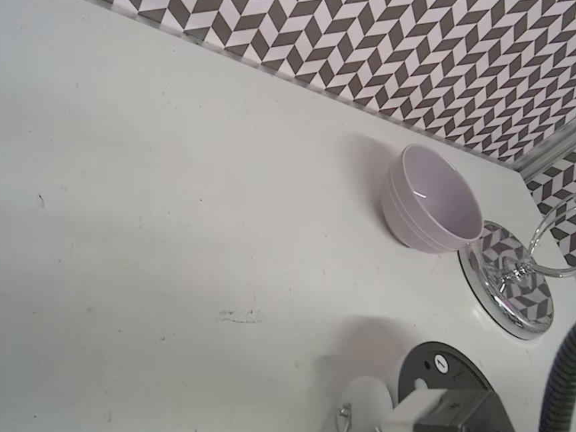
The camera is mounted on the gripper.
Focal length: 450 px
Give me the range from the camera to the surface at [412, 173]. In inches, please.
22.0 in.
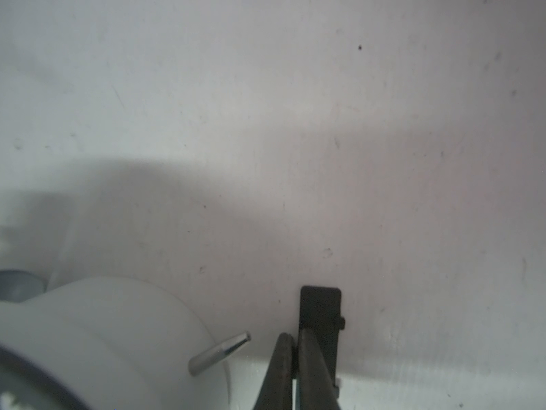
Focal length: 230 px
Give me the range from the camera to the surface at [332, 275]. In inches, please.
3.7 in.
